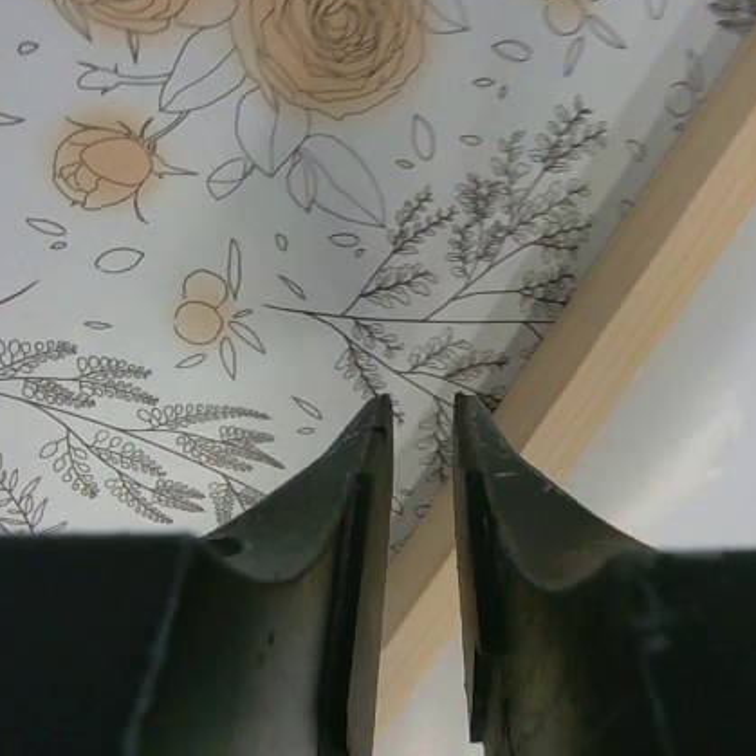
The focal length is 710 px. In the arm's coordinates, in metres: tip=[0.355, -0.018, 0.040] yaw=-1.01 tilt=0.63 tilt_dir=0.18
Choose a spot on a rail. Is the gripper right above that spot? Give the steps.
Rail: at (708, 197)
Spot straight below the gripper: (391, 373)
Offset right in the picture ≈ 0.068 m
Offset up in the picture ≈ 0.043 m
Picture right, in the arm's axes = (cos(yaw), sin(yaw)) = (cos(-1.01), sin(-1.01)) = (0.532, -0.847)
Picture up, in the arm's axes = (-sin(yaw), cos(yaw)) = (0.847, 0.532)
Move = offset right * picture right + offset up * picture up = 0.068 * (0.532, -0.847) + 0.043 * (0.847, 0.532) = (0.073, -0.035) m
Goal = tip + move = (0.355, -0.018) + (0.073, -0.035) = (0.428, -0.053) m
Length of the move = sqrt(0.073^2 + (-0.035)^2) = 0.081 m
Lined up (within 0.02 m)? 0.081 >= 0.02, so no
